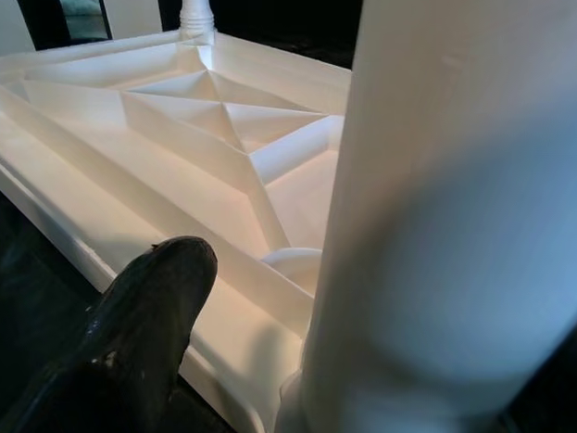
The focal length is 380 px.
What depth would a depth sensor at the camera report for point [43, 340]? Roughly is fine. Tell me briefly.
Point [43, 340] lies at roughly 17 cm from the camera.
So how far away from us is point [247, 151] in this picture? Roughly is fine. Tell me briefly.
Measured from the camera, point [247, 151] is 27 cm away.
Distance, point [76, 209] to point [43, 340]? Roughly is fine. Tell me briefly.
A string stretched from point [76, 209] to point [43, 340] would measure 7 cm.
